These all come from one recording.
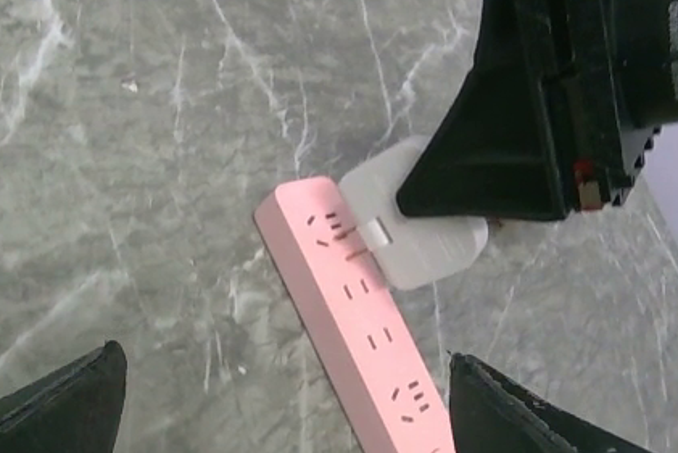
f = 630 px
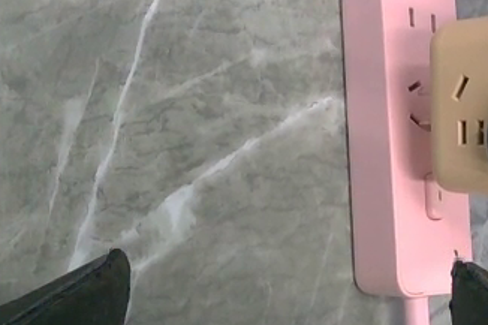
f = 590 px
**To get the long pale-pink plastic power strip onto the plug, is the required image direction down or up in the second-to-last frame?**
Up

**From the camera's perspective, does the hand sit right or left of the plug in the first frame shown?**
Left

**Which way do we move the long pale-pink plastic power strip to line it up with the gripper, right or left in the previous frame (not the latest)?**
Left

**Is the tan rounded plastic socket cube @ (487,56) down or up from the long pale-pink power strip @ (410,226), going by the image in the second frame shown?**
Up

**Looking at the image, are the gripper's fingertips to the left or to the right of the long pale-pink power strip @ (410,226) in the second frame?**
Left

